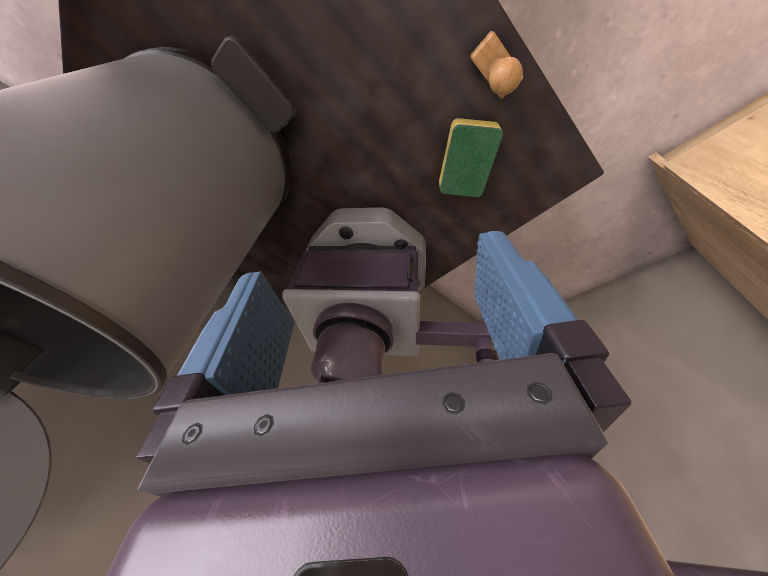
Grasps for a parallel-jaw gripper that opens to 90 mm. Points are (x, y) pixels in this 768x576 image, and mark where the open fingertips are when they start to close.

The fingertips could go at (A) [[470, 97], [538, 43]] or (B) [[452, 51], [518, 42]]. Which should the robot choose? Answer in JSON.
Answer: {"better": "A", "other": "slips"}

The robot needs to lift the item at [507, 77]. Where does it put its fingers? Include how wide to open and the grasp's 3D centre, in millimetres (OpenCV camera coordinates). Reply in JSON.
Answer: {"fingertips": [[482, 95], [523, 46]], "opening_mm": 52, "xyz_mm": [127, -232, 296]}

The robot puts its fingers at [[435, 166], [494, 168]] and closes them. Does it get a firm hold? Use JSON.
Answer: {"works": true}

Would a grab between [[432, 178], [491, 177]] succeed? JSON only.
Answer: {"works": true}

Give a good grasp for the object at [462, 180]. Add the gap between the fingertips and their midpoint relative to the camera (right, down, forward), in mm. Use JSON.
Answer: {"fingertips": [[437, 153], [496, 159]], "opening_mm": 86, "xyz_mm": [121, -191, 401]}

